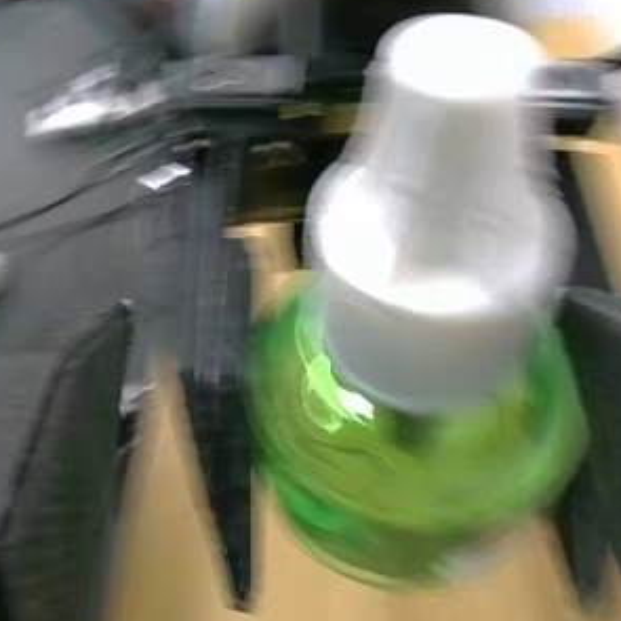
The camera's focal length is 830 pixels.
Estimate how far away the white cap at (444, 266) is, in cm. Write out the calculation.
Actual size ~ 4.2 cm
Edge pixels: (409, 21), (465, 405)
Size in pixels = sqrt((465 - 409)**2 + (405 - 21)**2) = 388 px
Depth = focal length * actual size / size in pixels = 830 * 4.2 / 388 = 9.0 cm
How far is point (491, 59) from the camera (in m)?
0.082
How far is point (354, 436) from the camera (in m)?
0.103
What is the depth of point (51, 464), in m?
0.070
